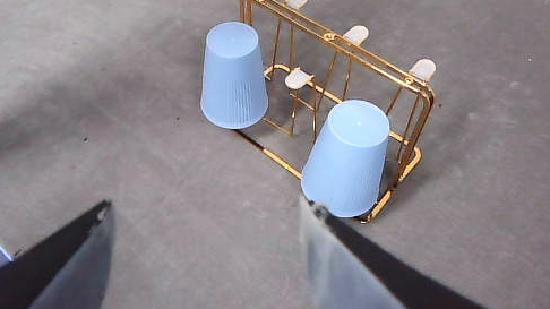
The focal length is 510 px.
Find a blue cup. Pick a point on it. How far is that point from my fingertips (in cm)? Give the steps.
Where the fingertips would meet: pixel (215, 213), depth ≈ 13.4 cm
Blue cup: pixel (233, 102), depth ≈ 56.4 cm
Ahead = object depth − fingertip depth = 56.4 − 13.4 = 43.0 cm
Right of the fingertips ≈ 2.0 cm
Down from the fingertips ≈ -4.0 cm
Straight-line distance = √(ahead² + right² + down²) = √(43.0² + 2.0² + (-4.0)²) = 43.2 cm
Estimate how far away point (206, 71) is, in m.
0.557
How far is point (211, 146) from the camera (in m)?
0.637
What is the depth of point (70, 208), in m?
0.592
